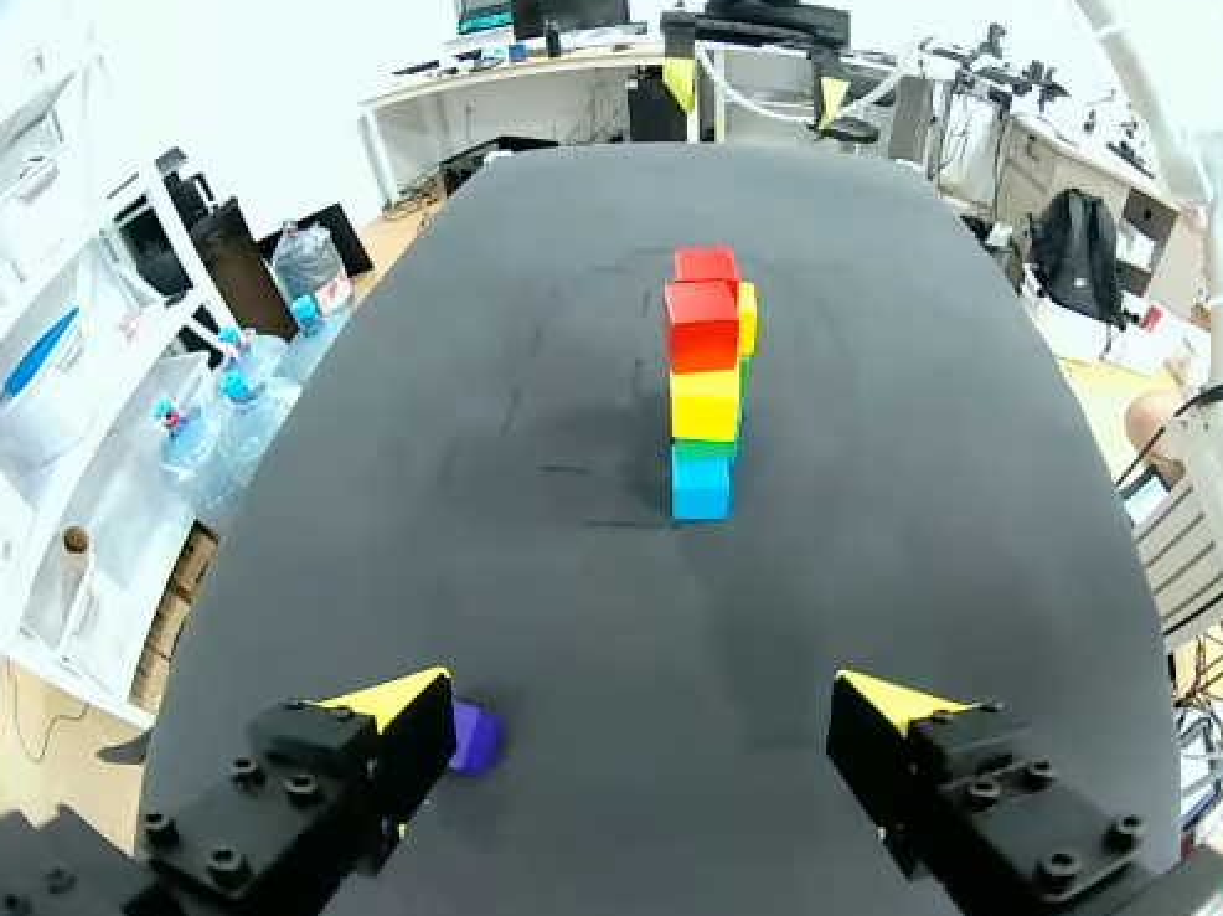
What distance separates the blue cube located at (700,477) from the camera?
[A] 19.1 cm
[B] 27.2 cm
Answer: B
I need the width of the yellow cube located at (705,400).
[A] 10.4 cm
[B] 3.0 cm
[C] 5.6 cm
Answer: B
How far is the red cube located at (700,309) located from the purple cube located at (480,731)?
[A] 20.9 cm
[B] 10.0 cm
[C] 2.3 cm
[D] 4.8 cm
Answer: A
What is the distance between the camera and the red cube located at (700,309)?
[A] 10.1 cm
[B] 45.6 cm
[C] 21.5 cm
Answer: C
